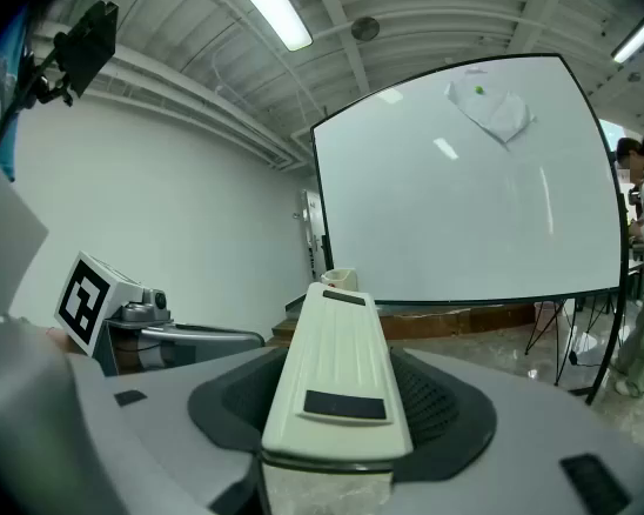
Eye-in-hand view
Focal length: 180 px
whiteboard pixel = (467, 182)
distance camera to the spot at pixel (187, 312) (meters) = 1.41
